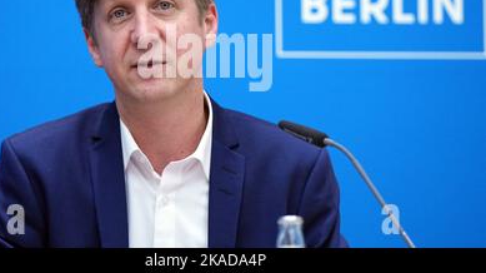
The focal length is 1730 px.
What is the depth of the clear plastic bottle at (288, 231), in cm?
354.1
